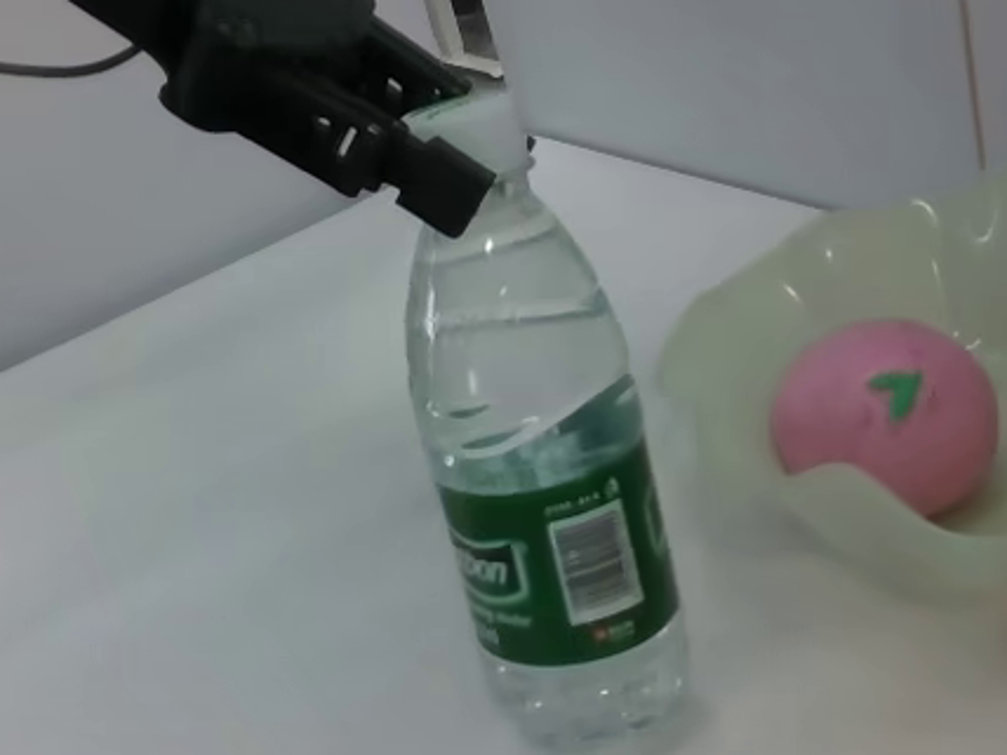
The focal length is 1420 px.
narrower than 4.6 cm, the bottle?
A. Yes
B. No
B

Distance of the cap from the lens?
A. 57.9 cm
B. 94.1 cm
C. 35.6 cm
C

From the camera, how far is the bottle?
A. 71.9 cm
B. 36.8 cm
B

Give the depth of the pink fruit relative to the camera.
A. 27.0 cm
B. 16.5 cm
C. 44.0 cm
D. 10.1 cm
C

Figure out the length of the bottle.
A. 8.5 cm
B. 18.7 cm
B

